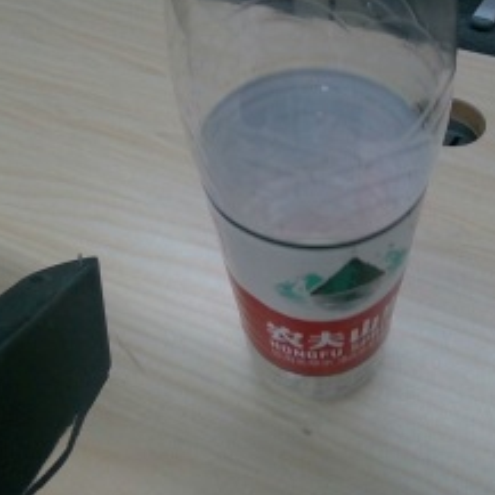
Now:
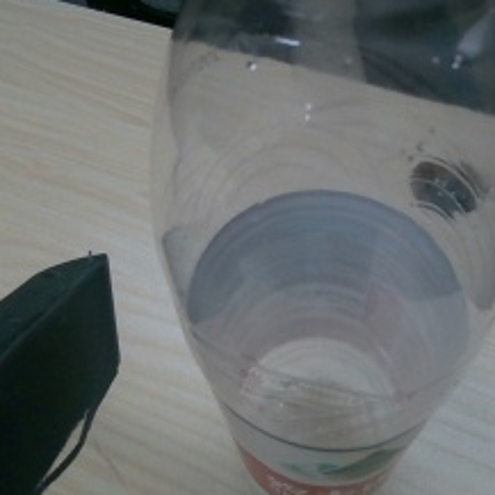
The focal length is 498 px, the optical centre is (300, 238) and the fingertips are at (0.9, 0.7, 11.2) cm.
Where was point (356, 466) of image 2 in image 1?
[340, 294]
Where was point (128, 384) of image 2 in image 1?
[149, 292]
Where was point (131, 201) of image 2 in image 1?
[148, 140]
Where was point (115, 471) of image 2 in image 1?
[136, 362]
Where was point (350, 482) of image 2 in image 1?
[336, 319]
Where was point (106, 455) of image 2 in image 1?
[128, 349]
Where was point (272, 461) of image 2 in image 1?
[267, 290]
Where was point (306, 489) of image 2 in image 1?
[301, 330]
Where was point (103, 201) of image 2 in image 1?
[122, 140]
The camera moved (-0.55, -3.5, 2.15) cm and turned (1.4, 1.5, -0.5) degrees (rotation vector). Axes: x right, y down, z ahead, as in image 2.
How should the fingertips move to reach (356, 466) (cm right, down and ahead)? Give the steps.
In image 1: (340, 294)
Lens distortion: small
Corrected for the turn = (340, 294) rotated by (-1.4, -1.5, 0.5) degrees = (326, 307)
Parallax in y = 307 - 466 = -159 px
Pixels from centre = 307 - 238 = 69 px
Depth = (focal length × move down - pixels from centre × move ahead) / parallax = (498 × (-3.5) - 69 × 2.15) / (-159) = (-1743 - 148.35) / (-159) = -1891.35 / (-159) = 11.9 cm
Right of the camera = (x - centre x) × depth / focal length = (356 - 300) × 11.9 / 498 = 1.3 cm
Down from the camera = (y - centre y) × depth / focal length = (466 - 238) × 11.9 / 498 = 5.4 cm
From the fingertips = (right, down, depth) - fingertips = (1.3, 5.4, 11.9) - (0.9, 0.7, 11.2) = (0.4, 4.7, 0.7) cm
Between the fingers? no
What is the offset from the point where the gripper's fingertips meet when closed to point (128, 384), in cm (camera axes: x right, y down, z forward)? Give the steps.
In image 1: (149, 292)
Lens distortion: small
Corrected for the turn = (149, 292) rotated by (-1.4, -1.5, 0.5) degrees = (134, 303)
Parallax in y = 303 - 384 = -81 px
Pixels from centre = 303 - 238 = 65 px
Depth = (focal length × move down - pixels from centre × move ahead) / parallax = (498 × (-3.5) - 65 × 2.15) / (-81) = (-1743 - 139.75) / (-81) = -1882.75 / (-81) = 23.2 cm
Right of the camera = (x - centre x) × depth / focal length = (128 - 300) × 23.2 / 498 = -8.0 cm
Down from the camera = (y - centre y) × depth / focal length = (384 - 238) × 23.2 / 498 = 6.8 cm
From the fingertips = (right, down, depth) - fingertips = (-8.0, 6.8, 23.2) - (0.9, 0.7, 11.2) = (-8.9, 6.1, 12.0) cm
Between the fingers? no
